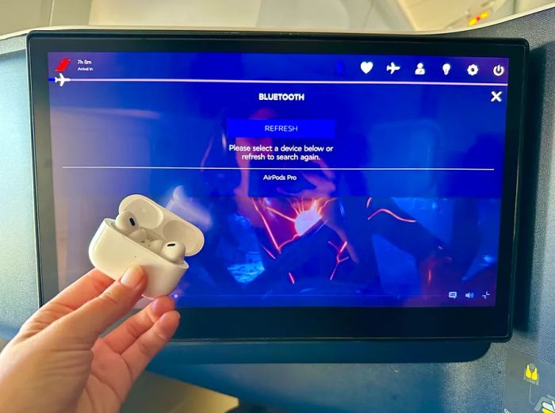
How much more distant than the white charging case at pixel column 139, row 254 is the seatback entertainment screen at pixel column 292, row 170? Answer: 0.076 m
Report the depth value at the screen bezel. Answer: 0.563 m
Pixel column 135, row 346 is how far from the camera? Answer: 0.529 m
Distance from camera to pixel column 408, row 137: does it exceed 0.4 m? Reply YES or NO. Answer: YES
